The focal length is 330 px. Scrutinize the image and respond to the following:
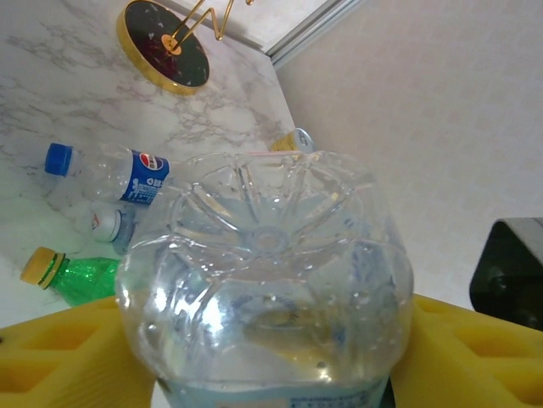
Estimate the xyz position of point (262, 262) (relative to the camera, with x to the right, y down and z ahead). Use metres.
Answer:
(-0.002, 0.014, 0.077)

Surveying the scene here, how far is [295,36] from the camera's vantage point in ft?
2.666

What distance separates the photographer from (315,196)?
96 millimetres

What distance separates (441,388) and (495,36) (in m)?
0.734

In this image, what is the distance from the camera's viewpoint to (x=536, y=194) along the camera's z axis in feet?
1.884

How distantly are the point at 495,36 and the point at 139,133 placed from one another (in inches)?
25.12

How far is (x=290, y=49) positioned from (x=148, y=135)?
53.1cm

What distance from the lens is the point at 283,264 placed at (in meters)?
0.077

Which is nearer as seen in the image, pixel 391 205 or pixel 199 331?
pixel 199 331

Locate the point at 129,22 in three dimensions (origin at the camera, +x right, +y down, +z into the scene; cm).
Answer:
(-19.9, -25.4, 46.5)

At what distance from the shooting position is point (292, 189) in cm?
9.8

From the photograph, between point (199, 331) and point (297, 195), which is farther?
point (297, 195)

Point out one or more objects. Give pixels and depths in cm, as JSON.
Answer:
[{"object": "blue-capped bottle", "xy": [110, 174], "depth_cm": 33.8}, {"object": "white-capped bottle", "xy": [106, 223], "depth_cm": 31.7}, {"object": "yellow cap", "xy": [38, 266], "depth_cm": 26.1}]

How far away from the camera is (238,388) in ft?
0.201

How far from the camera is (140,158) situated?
1.153ft

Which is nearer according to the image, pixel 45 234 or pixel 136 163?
pixel 45 234

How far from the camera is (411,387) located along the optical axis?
0.243ft

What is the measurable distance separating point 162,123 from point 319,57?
0.498m
